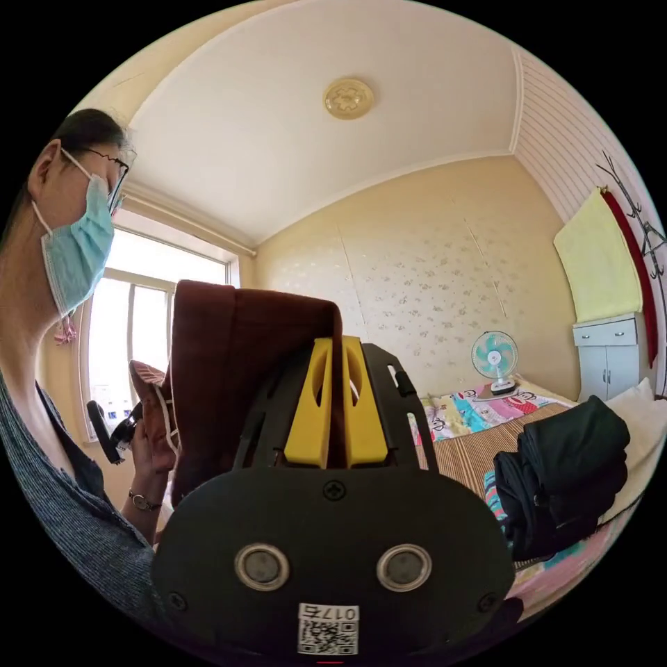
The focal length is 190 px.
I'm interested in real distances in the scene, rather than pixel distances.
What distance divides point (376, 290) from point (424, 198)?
3.440 feet

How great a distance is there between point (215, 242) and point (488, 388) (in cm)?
294.2

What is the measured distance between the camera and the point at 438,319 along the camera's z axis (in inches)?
57.10

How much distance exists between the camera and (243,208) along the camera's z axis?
1712mm

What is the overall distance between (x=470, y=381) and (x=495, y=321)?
1.726ft

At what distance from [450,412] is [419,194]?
1.91m

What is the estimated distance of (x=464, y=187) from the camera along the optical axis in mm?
1276

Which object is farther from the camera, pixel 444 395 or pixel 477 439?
pixel 444 395

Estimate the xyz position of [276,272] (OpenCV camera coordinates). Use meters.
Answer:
(-0.676, -0.801, 2.139)

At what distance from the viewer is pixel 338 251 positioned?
71.51 inches

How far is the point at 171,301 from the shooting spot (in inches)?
57.61

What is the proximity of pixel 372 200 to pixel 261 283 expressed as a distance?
156.1 cm

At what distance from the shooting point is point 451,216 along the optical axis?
4.459 feet

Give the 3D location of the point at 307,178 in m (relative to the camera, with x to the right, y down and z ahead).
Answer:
(-0.265, -1.598, 1.537)

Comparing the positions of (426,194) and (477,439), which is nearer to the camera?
(477,439)

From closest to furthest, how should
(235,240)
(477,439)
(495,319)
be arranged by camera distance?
1. (477,439)
2. (495,319)
3. (235,240)

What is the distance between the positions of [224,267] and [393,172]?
2.24 metres

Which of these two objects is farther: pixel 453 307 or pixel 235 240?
pixel 235 240

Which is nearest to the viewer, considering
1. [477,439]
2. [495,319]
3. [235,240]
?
[477,439]

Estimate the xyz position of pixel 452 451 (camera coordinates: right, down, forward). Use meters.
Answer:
(0.518, 0.481, 0.684)

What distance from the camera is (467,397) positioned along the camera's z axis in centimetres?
117.8

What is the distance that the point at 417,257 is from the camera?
151.0cm

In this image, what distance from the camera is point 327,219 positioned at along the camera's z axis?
187.3cm
